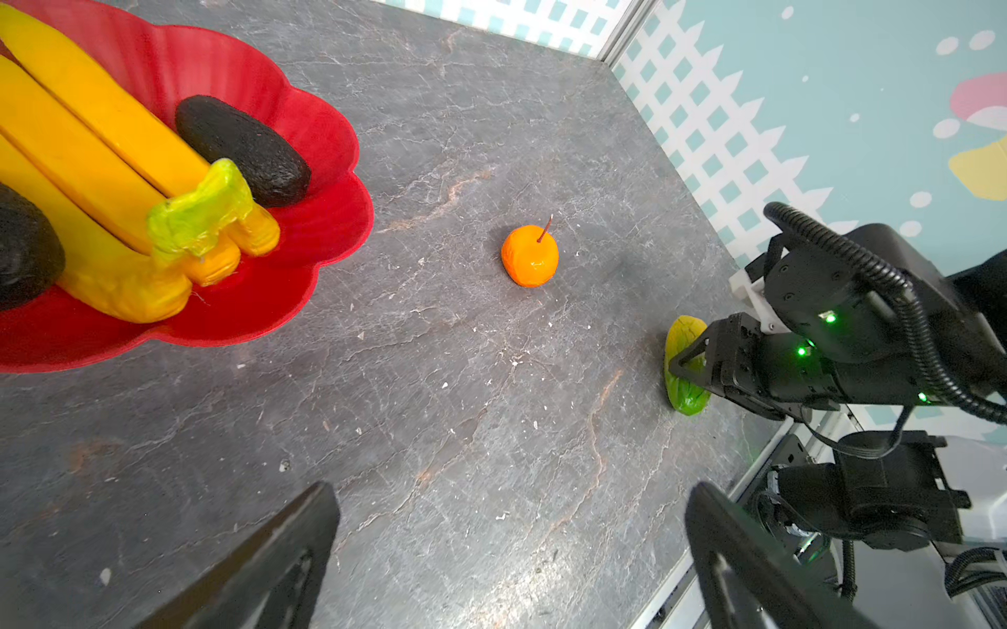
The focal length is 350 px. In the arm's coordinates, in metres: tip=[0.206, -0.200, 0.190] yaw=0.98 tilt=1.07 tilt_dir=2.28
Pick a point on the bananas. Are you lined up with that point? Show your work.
Bananas: pixel (109, 125)
Spot straight below the gripper: (383, 522)
Error right in the image ≈ -0.207 m
Error up in the image ≈ 0.197 m
Image right, in the arm's axes = (cos(yaw), sin(yaw)) = (cos(0.98), sin(0.98)) = (0.557, 0.830)
Image up, in the arm's axes = (-sin(yaw), cos(yaw)) = (-0.830, 0.557)
Move = error right × image right + error up × image up = -0.207 × (0.557, 0.830) + 0.197 × (-0.830, 0.557) = (-0.279, -0.062) m
Goal = tip + move = (0.206, -0.200) + (-0.279, -0.062) = (-0.073, -0.262) m
Length of the move = √((-0.279)² + (-0.062)²) = 0.286 m
Lined up (within 0.02 m)? 0.286 ≥ 0.02, so no
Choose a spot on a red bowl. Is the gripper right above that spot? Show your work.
Red bowl: pixel (332, 163)
Spot straight below the gripper: (383, 522)
Error right in the image ≈ -0.089 m
Error up in the image ≈ 0.237 m
Image right, in the arm's axes = (cos(yaw), sin(yaw)) = (cos(0.98), sin(0.98)) = (0.557, 0.830)
Image up, in the arm's axes = (-sin(yaw), cos(yaw)) = (-0.830, 0.557)
Move = error right × image right + error up × image up = -0.089 × (0.557, 0.830) + 0.237 × (-0.830, 0.557) = (-0.246, 0.058) m
Goal = tip + move = (0.206, -0.200) + (-0.246, 0.058) = (-0.040, -0.142) m
Length of the move = √((-0.246)² + 0.058²) = 0.253 m
Lined up (within 0.02 m)? 0.253 ≥ 0.02, so no
